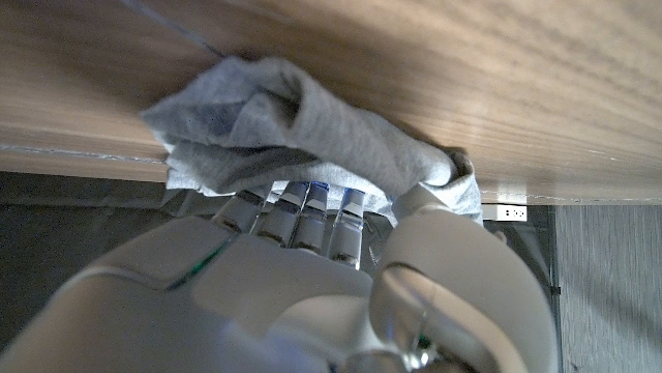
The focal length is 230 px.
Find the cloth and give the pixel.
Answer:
(309, 123)

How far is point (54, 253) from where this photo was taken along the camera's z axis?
0.395m
